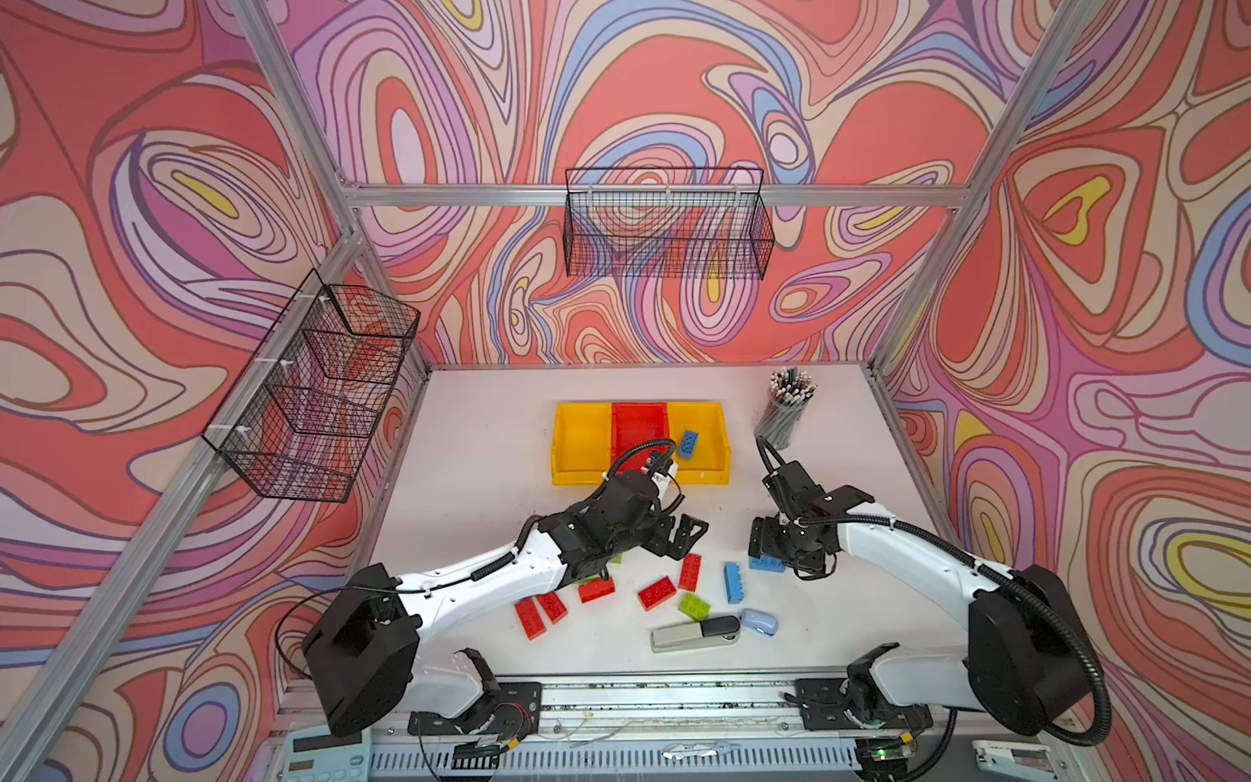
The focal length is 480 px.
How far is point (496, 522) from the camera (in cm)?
57.9
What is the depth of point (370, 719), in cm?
44.3
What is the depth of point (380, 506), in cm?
103.8
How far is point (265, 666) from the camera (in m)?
0.726
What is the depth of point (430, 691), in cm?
54.7
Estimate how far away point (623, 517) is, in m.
0.620
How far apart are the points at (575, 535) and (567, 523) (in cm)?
1.9
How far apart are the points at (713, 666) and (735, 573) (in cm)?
16.1
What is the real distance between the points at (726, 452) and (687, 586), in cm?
27.8
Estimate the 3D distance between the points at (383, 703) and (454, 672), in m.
0.151
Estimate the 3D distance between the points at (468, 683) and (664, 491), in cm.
36.1
